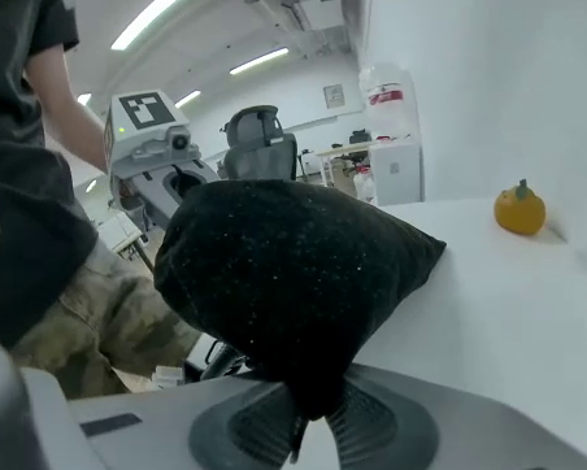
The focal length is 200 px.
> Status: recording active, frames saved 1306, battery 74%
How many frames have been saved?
1306 frames
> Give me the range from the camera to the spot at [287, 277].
9.3 centimetres
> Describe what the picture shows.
A gripper holds a dark fabric item above a white table, with another gripper, a person in camouflage trousers, an office chair and a small orange fruit-like object around it.
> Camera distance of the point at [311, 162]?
531.1 centimetres
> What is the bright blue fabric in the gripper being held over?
The fabric is black, not blue; it's over a white table.
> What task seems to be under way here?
Two grippers seem to be holding up a piece of dark fabric, perhaps to fold or handle it.
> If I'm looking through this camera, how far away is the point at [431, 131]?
80.1 centimetres
